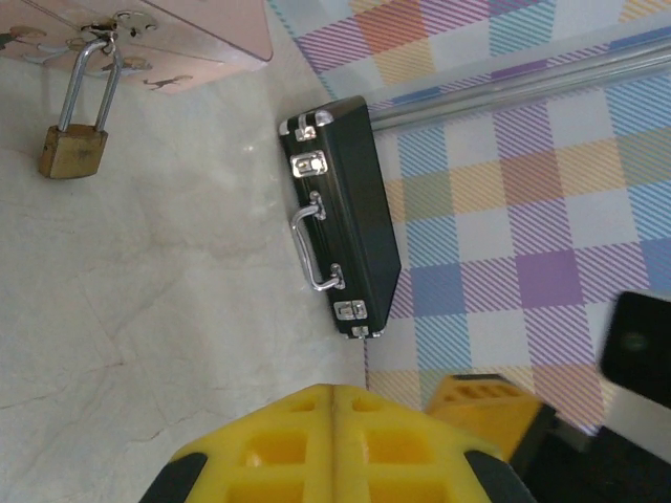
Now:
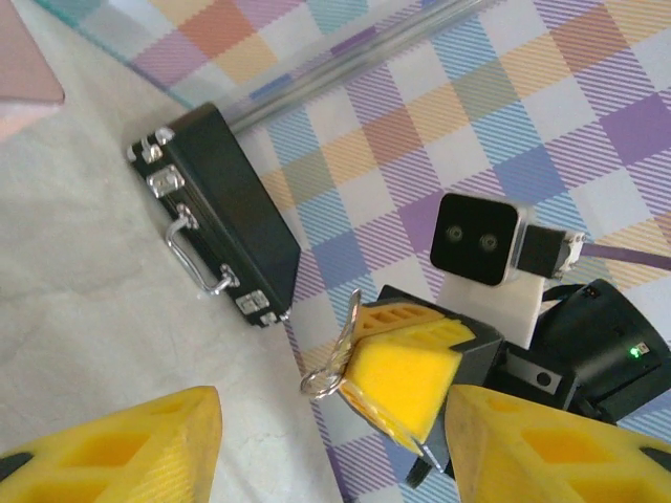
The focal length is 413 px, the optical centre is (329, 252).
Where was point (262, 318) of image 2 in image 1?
[354, 328]
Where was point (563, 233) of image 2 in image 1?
moved
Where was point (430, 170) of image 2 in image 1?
[564, 225]
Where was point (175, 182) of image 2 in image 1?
[318, 168]
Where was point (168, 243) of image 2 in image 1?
[292, 227]
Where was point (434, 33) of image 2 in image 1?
[611, 81]
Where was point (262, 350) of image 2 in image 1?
[342, 360]
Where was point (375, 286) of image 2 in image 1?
[468, 329]
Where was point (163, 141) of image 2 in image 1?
[320, 124]
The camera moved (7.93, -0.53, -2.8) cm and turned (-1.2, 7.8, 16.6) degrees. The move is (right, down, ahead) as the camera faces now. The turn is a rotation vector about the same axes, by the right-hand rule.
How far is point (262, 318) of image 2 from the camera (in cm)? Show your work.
Same point in image 1: (354, 328)
Lens distortion: small
Without the rotation = (354, 328) rotated by (1.2, -7.8, -16.6) degrees = (318, 317)
Disparity in x = 318 − 262 = 56 px
Pixels from centre = 318 − 329 = -11 px
Depth = (focal length × move right − pixels from centre × move ahead) / disparity = (413 × 7.93 − (-11) × (-2.8)) / 56 = (3275.09 − 30.8) / 56 = 3244.29 / 56 = 57.9 cm
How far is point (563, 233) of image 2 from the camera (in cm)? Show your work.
Same point in image 1: it moved, so can't triangulate
Depth by eye ≈ 18.8 cm
